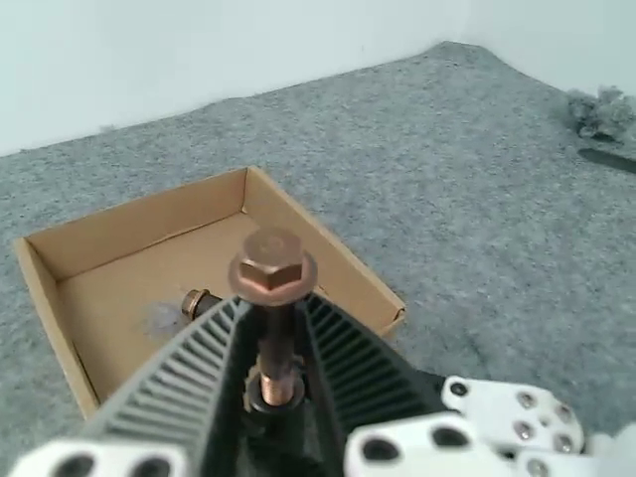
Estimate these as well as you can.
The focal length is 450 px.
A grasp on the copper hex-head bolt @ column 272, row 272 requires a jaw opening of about 2.0 cm.
